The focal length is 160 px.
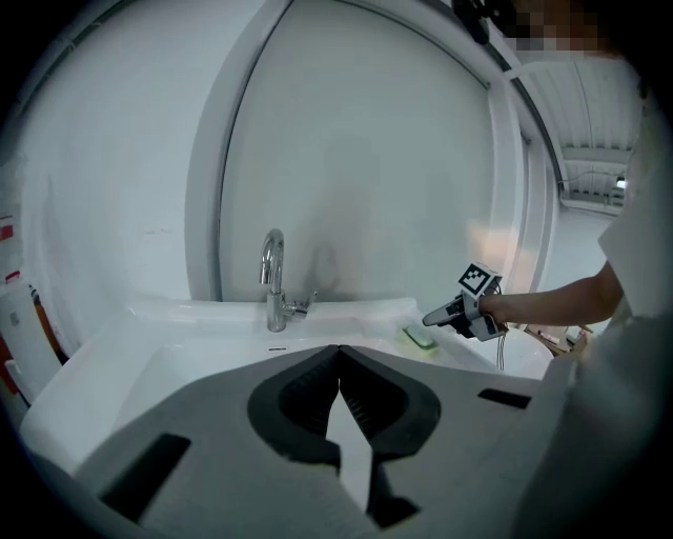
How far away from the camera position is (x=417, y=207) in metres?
0.64

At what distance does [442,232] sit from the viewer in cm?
71.2

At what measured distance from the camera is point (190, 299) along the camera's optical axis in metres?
0.35

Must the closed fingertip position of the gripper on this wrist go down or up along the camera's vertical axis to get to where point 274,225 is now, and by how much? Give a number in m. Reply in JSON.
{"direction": "up", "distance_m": 0.197}

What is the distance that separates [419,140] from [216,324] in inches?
40.59

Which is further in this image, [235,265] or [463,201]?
[463,201]

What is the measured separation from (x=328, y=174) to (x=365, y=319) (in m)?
0.52

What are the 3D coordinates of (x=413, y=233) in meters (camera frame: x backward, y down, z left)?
(-0.663, -0.158, -0.340)

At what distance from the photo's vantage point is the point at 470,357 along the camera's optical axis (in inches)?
13.08

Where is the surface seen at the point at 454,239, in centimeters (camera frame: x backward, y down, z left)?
(-75.2, -15.9, -64.3)

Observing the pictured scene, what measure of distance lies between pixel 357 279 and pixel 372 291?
0.10m

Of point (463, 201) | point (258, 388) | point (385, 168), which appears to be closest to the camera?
point (258, 388)

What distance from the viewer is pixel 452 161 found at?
0.63 metres

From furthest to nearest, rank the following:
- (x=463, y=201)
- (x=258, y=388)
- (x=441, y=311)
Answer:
(x=463, y=201) → (x=441, y=311) → (x=258, y=388)

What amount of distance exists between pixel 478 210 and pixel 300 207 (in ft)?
3.47

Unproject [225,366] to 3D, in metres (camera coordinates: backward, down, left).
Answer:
(-0.300, 0.239, 0.272)

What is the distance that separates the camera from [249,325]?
37.8 cm

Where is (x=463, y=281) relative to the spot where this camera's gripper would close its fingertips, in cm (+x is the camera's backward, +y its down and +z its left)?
(-18.1, -2.4, -26.3)

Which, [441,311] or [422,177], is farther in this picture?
[422,177]

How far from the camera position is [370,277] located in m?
0.66

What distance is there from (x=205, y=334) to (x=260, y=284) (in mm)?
257

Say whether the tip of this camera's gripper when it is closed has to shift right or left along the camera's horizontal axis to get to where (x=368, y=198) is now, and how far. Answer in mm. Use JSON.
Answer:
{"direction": "right", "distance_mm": 108}

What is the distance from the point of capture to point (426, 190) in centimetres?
62.9

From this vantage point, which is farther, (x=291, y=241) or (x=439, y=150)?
(x=439, y=150)

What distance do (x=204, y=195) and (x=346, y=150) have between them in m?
0.50

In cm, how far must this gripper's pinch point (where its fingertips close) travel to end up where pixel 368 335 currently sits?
36.7

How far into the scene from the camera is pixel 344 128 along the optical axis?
476 millimetres
